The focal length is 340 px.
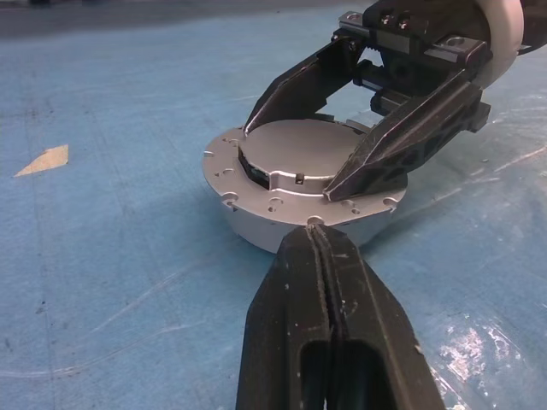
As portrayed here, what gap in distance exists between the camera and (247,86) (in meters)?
0.318

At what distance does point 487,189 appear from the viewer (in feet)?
0.703

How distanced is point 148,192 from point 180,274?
0.066 meters

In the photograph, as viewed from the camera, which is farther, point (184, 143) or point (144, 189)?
point (184, 143)

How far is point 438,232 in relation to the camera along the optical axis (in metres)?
0.183

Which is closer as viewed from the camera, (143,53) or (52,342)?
(52,342)

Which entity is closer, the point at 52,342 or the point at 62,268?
the point at 52,342

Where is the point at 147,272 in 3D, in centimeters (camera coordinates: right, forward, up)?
(-6.0, 15.8, -3.0)

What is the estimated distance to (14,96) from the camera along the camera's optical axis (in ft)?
0.955

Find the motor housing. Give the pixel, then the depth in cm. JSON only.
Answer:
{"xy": [255, 219], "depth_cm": 12.8}

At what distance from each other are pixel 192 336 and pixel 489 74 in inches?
6.76

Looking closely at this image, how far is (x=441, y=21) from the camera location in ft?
0.433

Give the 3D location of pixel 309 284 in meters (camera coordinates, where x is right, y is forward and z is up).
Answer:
(0.007, 0.068, -0.015)

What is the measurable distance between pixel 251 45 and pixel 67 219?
1.046ft

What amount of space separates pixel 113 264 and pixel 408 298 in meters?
0.139

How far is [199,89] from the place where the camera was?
0.311 metres

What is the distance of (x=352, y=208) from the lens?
0.423 feet

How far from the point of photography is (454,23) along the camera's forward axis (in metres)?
0.134
